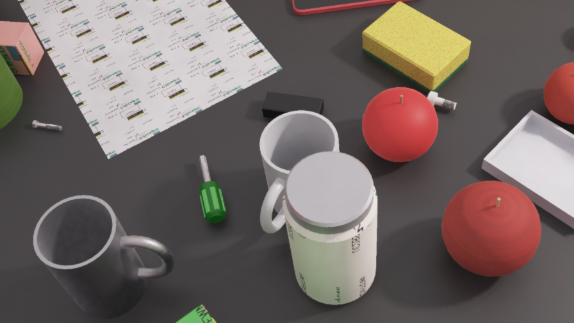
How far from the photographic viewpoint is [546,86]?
69.3 cm

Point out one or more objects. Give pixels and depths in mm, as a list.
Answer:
- sponge (416, 47): 740 mm
- bolt (45, 125): 759 mm
- block (289, 104): 733 mm
- jar (332, 226): 509 mm

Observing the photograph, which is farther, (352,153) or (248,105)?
(248,105)

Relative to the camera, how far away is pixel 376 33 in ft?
2.48

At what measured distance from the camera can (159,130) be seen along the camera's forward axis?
749 millimetres

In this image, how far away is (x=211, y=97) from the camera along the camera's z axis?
76.9 centimetres

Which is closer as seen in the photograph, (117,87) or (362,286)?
(362,286)

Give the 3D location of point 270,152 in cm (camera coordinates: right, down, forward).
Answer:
(-1.5, -0.9, 65.5)

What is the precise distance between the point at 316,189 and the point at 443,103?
253mm

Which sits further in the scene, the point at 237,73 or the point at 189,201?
the point at 237,73

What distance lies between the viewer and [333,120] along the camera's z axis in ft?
2.41

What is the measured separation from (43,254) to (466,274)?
357 millimetres

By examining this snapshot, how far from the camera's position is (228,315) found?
2.049 feet

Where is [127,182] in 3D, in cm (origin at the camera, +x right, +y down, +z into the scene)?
(-15.9, 2.1, 71.5)

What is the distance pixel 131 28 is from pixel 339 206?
1.428 feet

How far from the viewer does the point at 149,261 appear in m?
0.66

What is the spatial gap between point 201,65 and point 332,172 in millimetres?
315

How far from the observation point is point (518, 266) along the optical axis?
585mm
